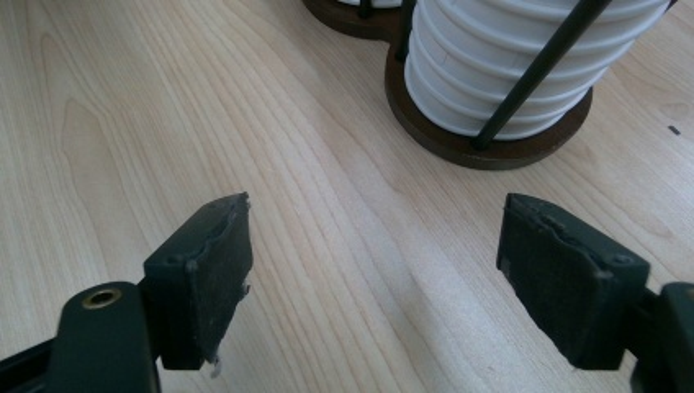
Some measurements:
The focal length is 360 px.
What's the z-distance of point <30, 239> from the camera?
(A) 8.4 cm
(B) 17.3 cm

(B)

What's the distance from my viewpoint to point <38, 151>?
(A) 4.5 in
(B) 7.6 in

(B)

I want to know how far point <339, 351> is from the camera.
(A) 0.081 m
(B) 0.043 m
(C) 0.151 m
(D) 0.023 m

(C)

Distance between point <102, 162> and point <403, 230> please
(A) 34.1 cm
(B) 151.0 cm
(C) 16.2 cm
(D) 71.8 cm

(C)

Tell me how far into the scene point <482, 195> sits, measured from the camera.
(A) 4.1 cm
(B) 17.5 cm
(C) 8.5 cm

(B)

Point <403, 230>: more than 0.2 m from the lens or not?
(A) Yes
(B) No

(B)

